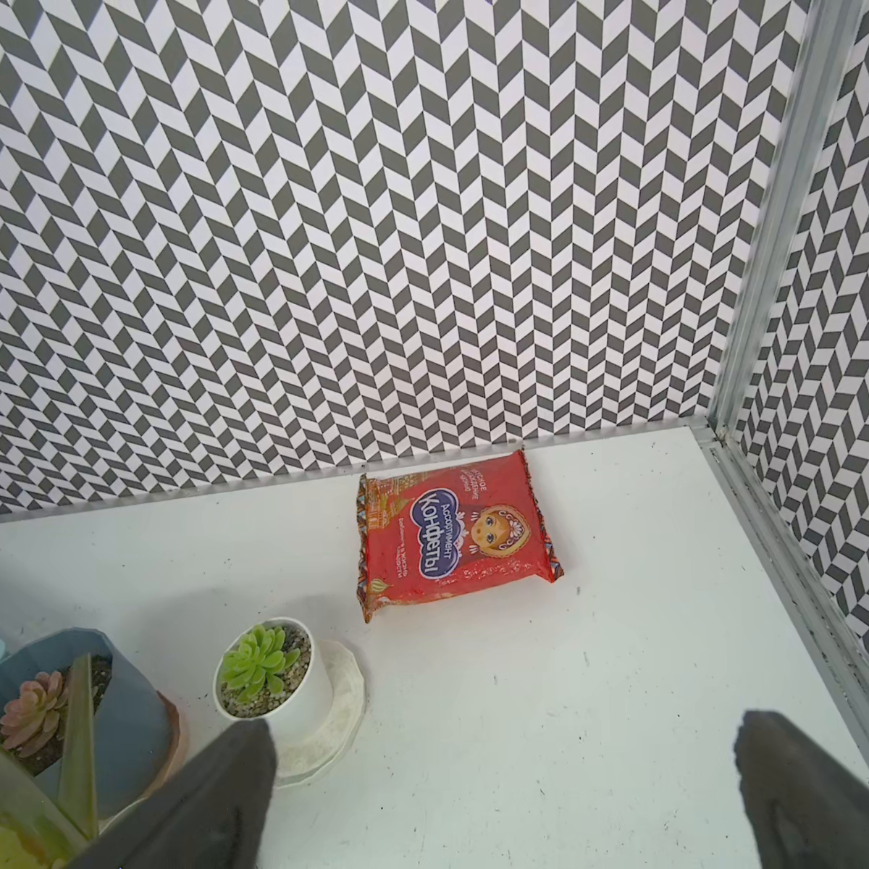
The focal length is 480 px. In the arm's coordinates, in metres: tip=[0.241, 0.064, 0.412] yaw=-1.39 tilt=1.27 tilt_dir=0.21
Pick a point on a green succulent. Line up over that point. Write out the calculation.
Green succulent: at (260, 662)
Spot straight below the gripper: below the image
Offset right in the image ≈ -0.223 m
Offset up in the image ≈ 0.161 m
Image right, in the arm's axes = (cos(yaw), sin(yaw)) = (cos(-1.39), sin(-1.39)) = (0.180, -0.984)
Image up, in the arm's axes = (-sin(yaw), cos(yaw)) = (0.984, 0.180)
Move = offset right * image right + offset up * image up = -0.223 * (0.180, -0.984) + 0.161 * (0.984, 0.180) = (0.118, 0.248) m
Target = tip + move = (0.241, 0.064) + (0.118, 0.248) = (0.359, 0.312) m
Distance to move = sqrt(0.118^2 + 0.248^2) = 0.275 m
Lined up before moving (within 0.02 m)? 0.275 >= 0.02, so no
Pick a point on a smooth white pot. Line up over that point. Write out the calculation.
Smooth white pot: at (305, 693)
Spot straight below the gripper: below the image
Offset right in the image ≈ -0.182 m
Offset up in the image ≈ 0.140 m
Image right, in the arm's axes = (cos(yaw), sin(yaw)) = (cos(-1.39), sin(-1.39)) = (0.180, -0.984)
Image up, in the arm's axes = (-sin(yaw), cos(yaw)) = (0.984, 0.180)
Move = offset right * image right + offset up * image up = -0.182 * (0.180, -0.984) + 0.140 * (0.984, 0.180) = (0.105, 0.204) m
Target = tip + move = (0.241, 0.064) + (0.105, 0.204) = (0.346, 0.268) m
Distance to move = sqrt(0.105^2 + 0.204^2) = 0.229 m
Lined up before moving (within 0.02 m)? 0.229 >= 0.02, so no
